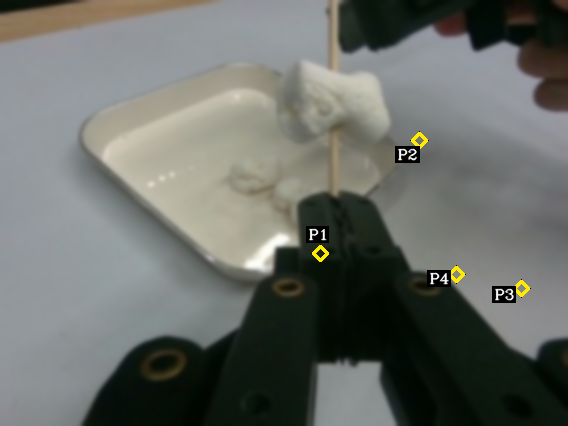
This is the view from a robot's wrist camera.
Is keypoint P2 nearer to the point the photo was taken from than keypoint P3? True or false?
false

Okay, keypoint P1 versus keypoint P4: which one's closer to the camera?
keypoint P1

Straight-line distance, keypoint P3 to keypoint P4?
0.037 m

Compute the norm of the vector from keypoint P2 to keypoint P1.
0.238 m

